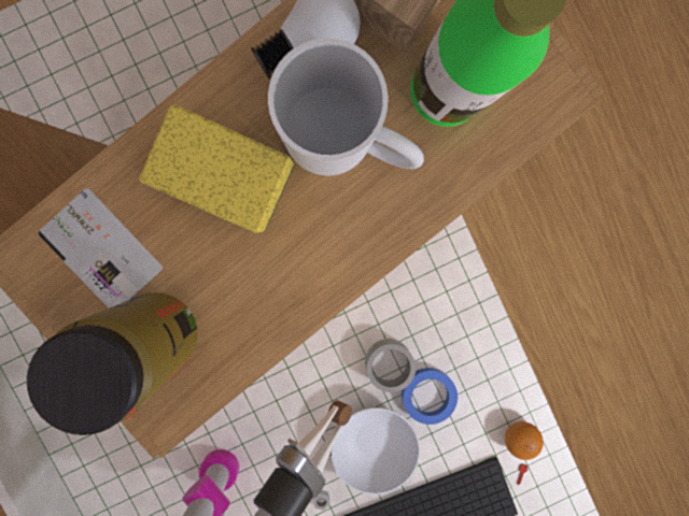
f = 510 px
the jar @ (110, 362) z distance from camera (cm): 28.0
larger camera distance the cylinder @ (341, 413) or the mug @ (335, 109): cylinder
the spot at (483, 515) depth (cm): 106.6
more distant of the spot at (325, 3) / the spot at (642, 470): spot at (642, 470)
